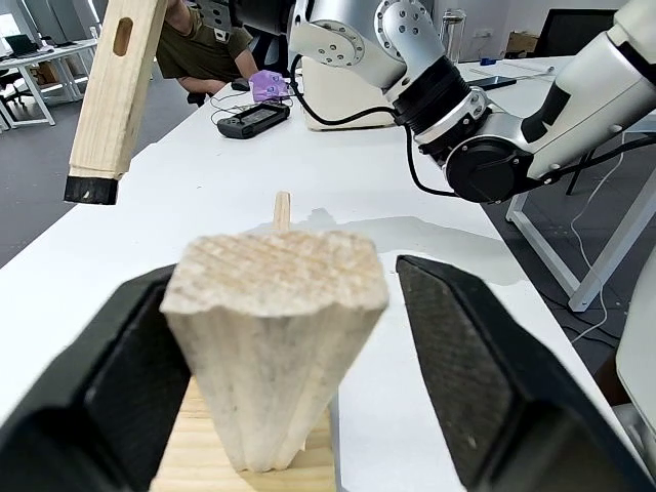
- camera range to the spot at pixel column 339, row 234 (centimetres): 7.7
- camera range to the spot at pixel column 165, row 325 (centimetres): 7.5
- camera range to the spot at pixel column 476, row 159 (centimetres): 29.6
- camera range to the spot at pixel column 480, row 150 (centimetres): 29.1
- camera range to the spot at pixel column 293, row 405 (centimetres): 9.6
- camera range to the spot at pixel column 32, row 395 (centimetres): 5.6
